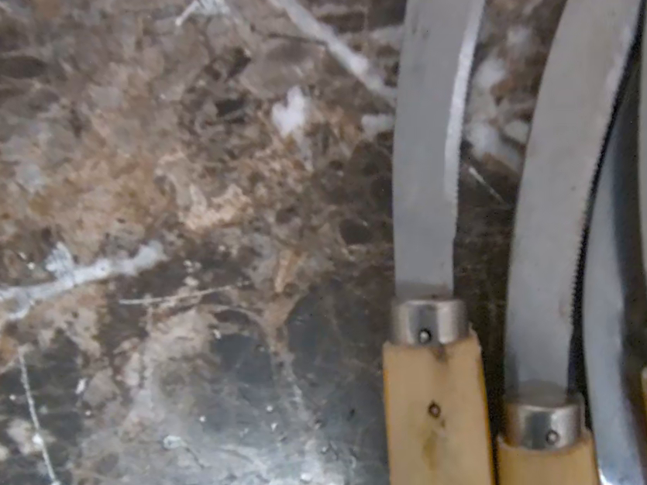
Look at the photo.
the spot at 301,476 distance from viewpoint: 12.3 centimeters
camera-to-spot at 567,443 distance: 9.2 centimeters
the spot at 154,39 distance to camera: 12.4 centimeters
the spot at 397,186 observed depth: 10.6 centimeters
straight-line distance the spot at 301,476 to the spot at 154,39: 9.5 centimeters
